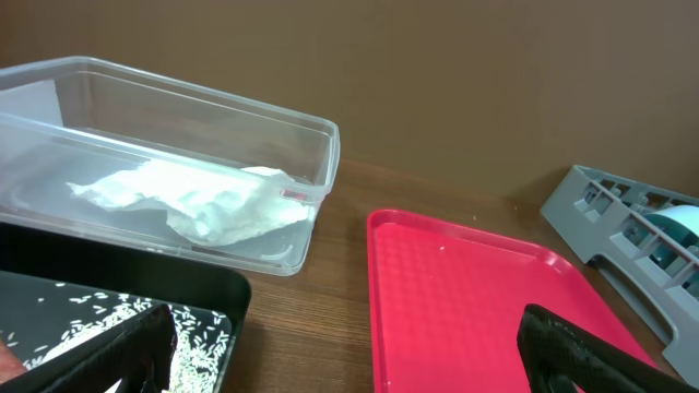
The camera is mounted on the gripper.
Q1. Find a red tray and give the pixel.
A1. [470, 295]

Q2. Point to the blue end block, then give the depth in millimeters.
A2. not visible

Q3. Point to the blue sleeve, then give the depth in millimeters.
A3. can't see any blue sleeve

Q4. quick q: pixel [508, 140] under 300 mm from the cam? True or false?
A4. false

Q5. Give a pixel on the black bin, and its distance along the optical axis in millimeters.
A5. [165, 277], 273 mm

